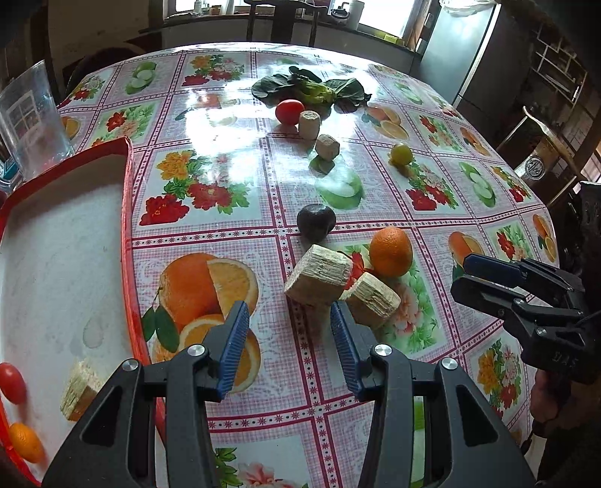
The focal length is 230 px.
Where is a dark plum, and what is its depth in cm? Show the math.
Position in the image: (316, 222)
Endpoints: (301, 235), (329, 207)
Apparent size = √((329 - 301)² + (235 - 207)²) = 40 px
True size ≈ 2.8 cm
Depth = focal length × true size / apparent size = 230 × 2.8 / 40 = 16.1 cm
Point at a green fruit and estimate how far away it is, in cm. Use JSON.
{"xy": [401, 154], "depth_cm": 22.9}
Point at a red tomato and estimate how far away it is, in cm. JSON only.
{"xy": [289, 112], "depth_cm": 22.0}
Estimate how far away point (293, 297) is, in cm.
12.9
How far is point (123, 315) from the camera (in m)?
0.115
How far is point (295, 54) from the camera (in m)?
0.323
